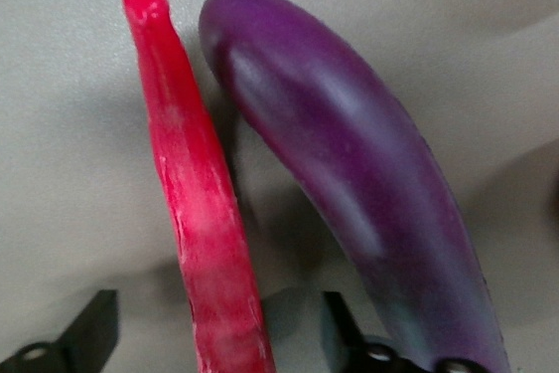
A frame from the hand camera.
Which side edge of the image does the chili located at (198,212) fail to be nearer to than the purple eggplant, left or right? Right.
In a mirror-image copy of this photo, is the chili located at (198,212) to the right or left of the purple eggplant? Right.
